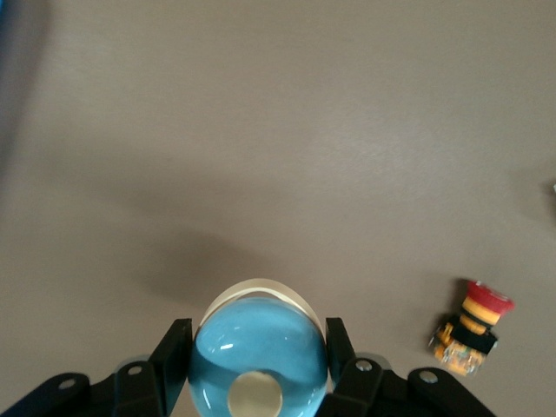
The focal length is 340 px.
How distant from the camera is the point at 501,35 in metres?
0.276

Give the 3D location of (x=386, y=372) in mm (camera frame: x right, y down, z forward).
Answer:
(37, 57, 118)

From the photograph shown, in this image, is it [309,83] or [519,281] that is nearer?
[309,83]

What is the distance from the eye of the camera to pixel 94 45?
27.2 centimetres

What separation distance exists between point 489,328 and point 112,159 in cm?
35.0

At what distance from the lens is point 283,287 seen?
0.492ft

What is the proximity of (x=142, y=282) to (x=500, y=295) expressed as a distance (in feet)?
1.004

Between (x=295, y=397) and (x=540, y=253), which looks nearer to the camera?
(x=295, y=397)

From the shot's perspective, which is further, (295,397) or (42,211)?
(42,211)

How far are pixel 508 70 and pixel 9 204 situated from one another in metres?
0.440

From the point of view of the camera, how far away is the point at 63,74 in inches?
10.80

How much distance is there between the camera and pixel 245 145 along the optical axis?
11.18 inches

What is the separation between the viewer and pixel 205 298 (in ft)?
0.982

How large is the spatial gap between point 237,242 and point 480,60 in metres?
0.257

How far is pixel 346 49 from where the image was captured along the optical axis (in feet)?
0.905

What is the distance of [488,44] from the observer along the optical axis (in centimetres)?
27.7

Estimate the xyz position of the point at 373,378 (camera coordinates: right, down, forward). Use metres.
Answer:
(0.030, 0.053, 0.105)

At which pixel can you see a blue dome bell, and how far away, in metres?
[256, 348], 0.121 metres
